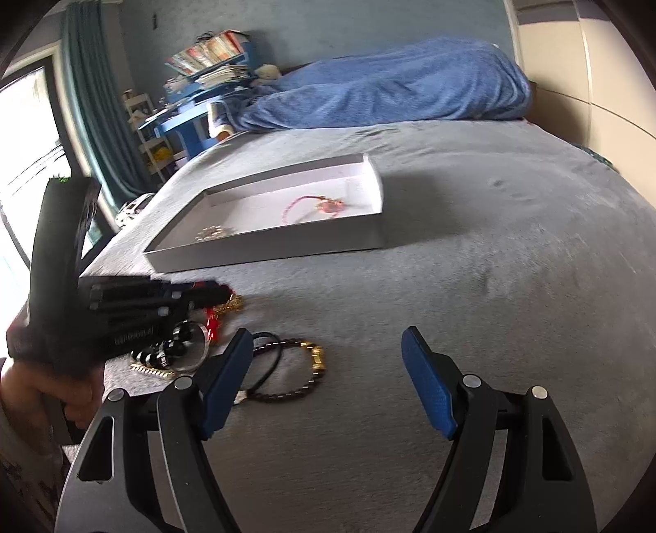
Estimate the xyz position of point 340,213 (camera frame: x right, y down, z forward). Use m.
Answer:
(0.018, -0.065, 0.288)

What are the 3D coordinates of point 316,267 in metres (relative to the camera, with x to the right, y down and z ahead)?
(-0.007, -0.002, 0.228)

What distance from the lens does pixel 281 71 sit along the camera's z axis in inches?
52.63

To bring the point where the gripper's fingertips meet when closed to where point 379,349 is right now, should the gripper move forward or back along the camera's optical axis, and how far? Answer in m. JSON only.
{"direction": "forward", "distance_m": 0.023}

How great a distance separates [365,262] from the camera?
0.219 m

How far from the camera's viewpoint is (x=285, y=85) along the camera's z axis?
3.462 feet

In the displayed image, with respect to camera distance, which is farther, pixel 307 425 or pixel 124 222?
pixel 124 222

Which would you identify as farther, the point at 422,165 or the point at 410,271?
the point at 422,165

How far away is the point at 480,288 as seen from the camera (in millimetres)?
167

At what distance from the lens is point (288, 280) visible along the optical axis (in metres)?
0.221

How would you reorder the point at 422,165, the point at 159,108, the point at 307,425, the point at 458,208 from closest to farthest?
the point at 307,425 → the point at 458,208 → the point at 422,165 → the point at 159,108

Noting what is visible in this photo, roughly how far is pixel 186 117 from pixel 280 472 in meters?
1.831

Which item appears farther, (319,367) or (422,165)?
(422,165)

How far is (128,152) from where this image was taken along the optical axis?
4.690 ft

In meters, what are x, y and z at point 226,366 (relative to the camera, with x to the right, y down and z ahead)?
(-0.037, 0.036, 0.085)

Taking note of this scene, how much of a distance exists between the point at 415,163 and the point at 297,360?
0.380 metres

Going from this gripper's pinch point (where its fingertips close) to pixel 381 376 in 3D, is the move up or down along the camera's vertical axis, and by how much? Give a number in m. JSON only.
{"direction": "down", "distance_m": 0.027}

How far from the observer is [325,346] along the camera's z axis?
0.532 feet

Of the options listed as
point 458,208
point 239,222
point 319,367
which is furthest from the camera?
point 239,222

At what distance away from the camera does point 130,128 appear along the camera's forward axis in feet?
4.568

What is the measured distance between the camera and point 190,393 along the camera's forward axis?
0.066 metres

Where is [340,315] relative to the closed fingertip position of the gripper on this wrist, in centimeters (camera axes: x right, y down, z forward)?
(1.0, -0.3, 5.1)

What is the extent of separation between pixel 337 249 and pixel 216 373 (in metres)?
0.170

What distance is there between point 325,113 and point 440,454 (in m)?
1.040

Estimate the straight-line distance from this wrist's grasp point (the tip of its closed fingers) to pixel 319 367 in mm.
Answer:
31

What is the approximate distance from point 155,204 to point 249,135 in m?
0.584

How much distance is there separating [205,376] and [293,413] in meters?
0.073
